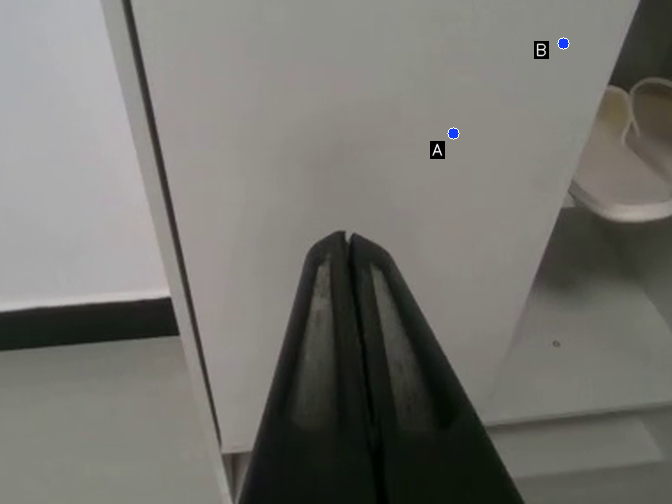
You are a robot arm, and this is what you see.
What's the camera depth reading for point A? 13.2 inches.
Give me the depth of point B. 12.2 inches.
